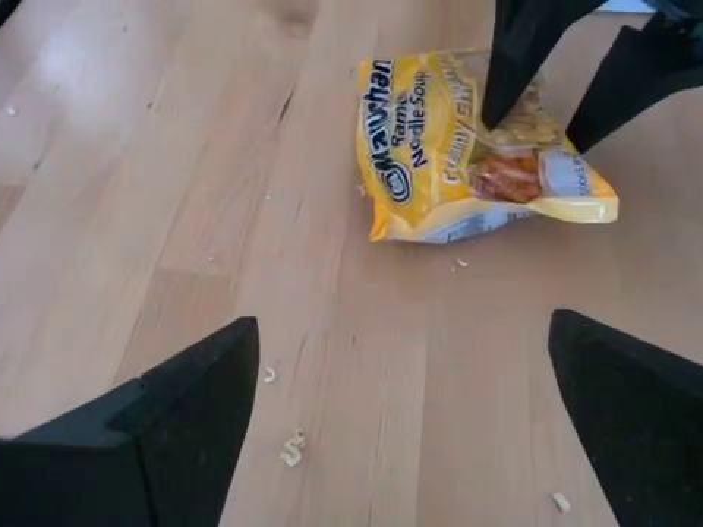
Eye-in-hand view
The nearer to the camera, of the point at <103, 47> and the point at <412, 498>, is the point at <412, 498>.
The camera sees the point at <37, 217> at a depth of 10 in.
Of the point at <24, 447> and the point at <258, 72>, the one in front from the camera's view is the point at <24, 447>.
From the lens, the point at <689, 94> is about 12 in away.
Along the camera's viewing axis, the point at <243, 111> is 12 in out.
